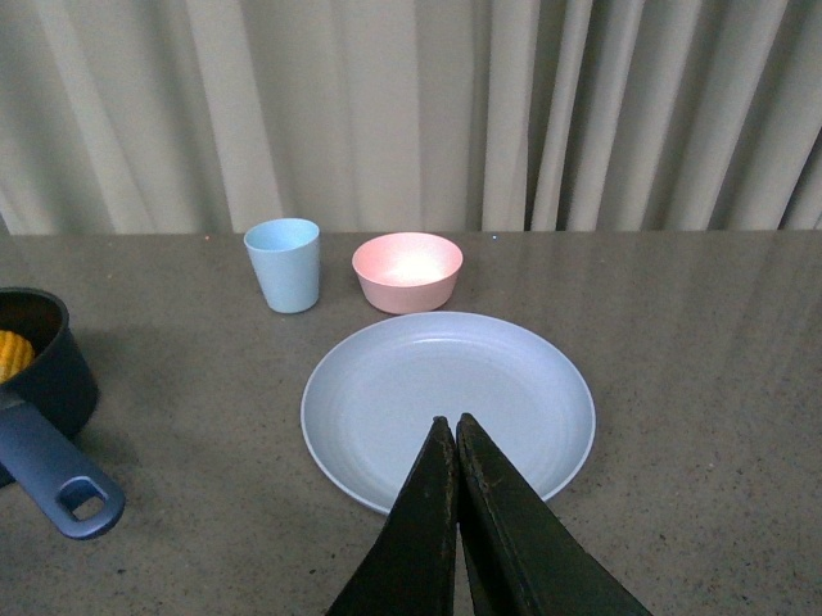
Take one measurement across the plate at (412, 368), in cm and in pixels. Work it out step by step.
Real size ≈ 22.3 cm
Edge pixels: (301, 421), (591, 397)
Size in pixels = √((591 - 301)² + (421 - 397)²) = 291 px
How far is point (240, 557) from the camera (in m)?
0.322
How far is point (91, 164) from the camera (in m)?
0.686
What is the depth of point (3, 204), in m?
0.711
